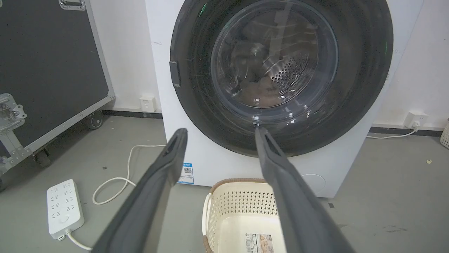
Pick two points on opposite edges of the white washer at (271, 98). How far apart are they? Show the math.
Physical size ~ 60.1 cm
Opposite edges: (160, 98), (382, 98)
Size in the image = 382 - 160 = 222 px
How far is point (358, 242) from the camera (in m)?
0.52
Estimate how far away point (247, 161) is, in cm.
58.4
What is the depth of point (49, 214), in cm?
56.1
